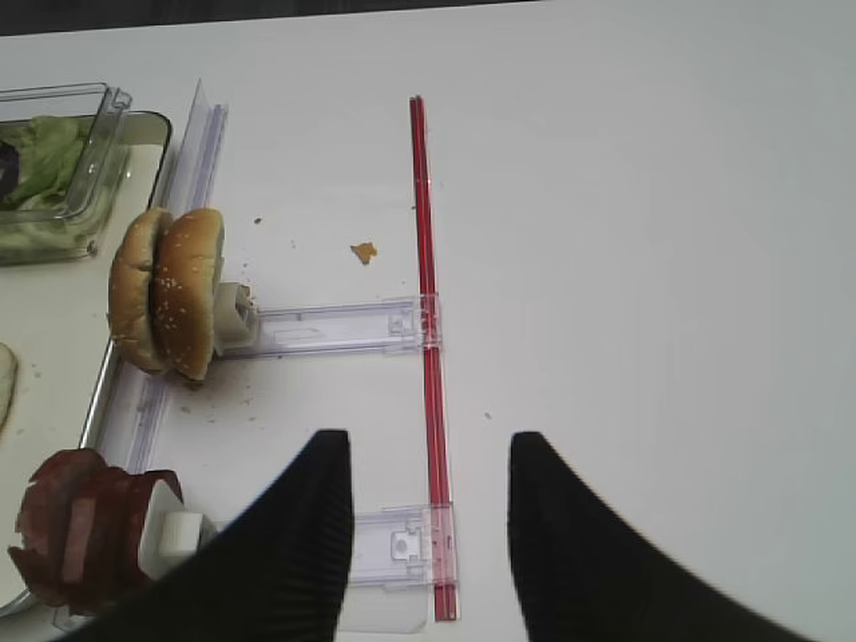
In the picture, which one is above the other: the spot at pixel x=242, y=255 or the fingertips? the spot at pixel x=242, y=255
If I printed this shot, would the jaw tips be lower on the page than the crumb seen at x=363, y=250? yes
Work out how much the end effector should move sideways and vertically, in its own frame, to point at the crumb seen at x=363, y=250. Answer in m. 0.044 to the left, 0.062 down
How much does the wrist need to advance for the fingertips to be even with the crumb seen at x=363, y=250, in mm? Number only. 315
